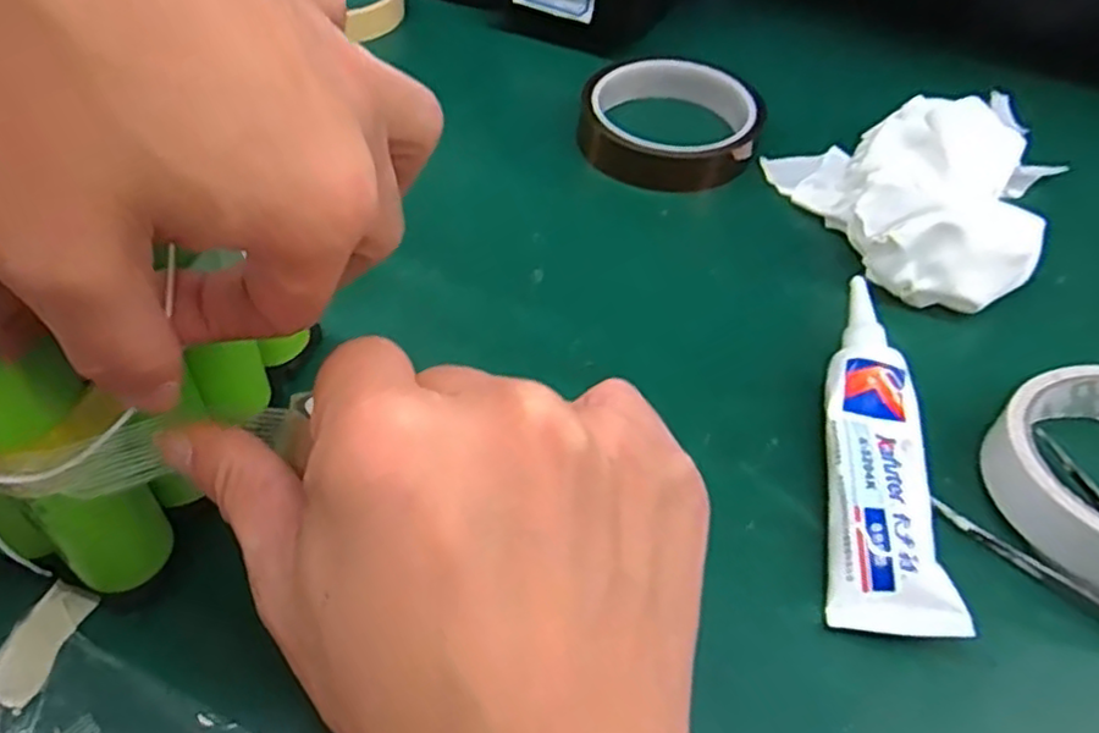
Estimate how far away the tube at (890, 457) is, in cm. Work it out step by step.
Endpoints: (854, 276), (943, 638)
True size: about 13.3 cm
Apparent size = sqrt((943 - 854)^2 + (638 - 276)^2) = 373 px
Focal length: about 760 px
Distance = focal length * true size / apparent size = 760 * 13.3 / 373 = 27.1 cm
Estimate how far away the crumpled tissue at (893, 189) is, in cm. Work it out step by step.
Endpoints: (760, 166), (1067, 168)
True size: about 13.7 cm
Apparent size = sqrt((1067 - 760)^2 + (168 - 166)^2) = 307 px
Distance = focal length * true size / apparent size = 760 * 13.7 / 307 = 33.9 cm
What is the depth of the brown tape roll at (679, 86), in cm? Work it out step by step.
Endpoints: (578, 124), (763, 124)
True size: about 9.6 cm
Apparent size = 763 - 578 = 185 px
Distance = focal length * true size / apparent size = 760 * 9.6 / 185 = 39.4 cm
